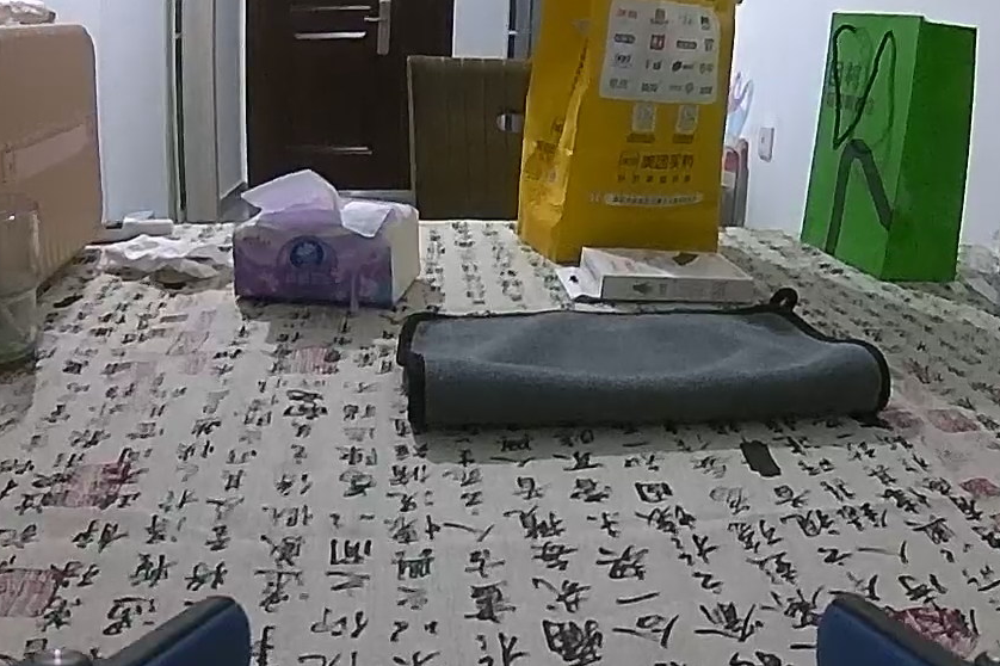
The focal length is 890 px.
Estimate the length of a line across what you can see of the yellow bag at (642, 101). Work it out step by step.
Physical span ≈ 19.3 cm
Endpoints: (528, 92), (726, 108)
Span in the image = √((726 − 528)² + (108 − 92)²) = 199 px
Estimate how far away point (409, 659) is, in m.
0.312
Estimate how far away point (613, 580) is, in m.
0.363
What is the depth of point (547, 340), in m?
0.586
